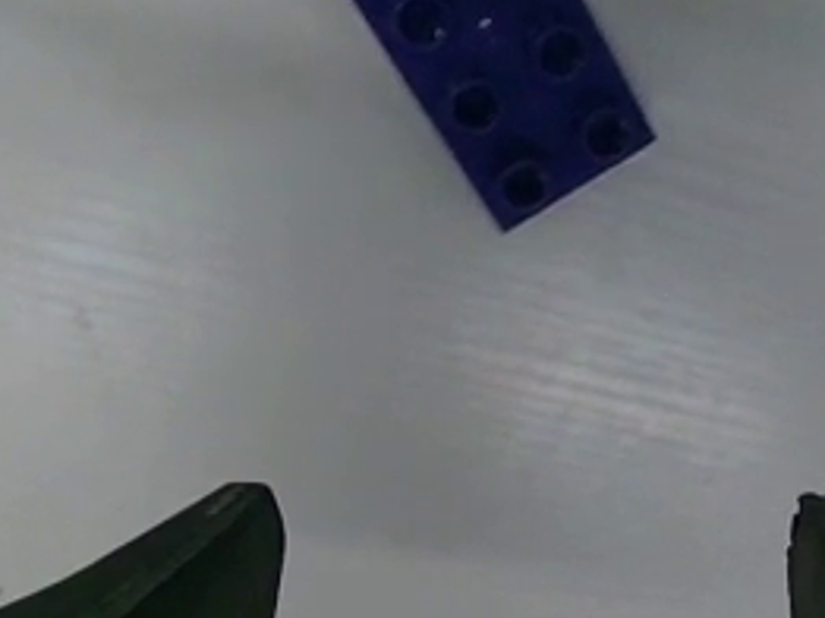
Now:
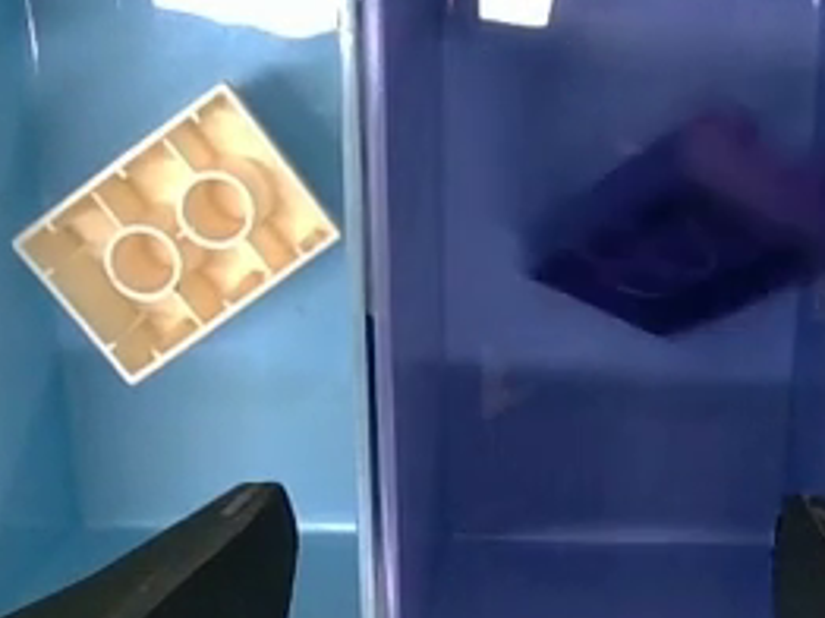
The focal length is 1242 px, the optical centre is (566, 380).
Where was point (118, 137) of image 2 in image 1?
out of view
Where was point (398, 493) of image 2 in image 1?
out of view
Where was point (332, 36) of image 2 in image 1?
out of view
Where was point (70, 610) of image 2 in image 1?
on the gripper
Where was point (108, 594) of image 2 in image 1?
on the gripper
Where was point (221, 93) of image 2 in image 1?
out of view
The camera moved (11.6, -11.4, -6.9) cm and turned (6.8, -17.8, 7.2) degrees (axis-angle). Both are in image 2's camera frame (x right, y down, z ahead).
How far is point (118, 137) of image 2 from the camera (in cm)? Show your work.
Same point in image 1: out of view, so can't triangulate
Depth by eye ≈ 22.5 cm
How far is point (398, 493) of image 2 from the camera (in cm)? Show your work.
Same point in image 1: out of view, so can't triangulate
Depth by eye ≈ 17.6 cm
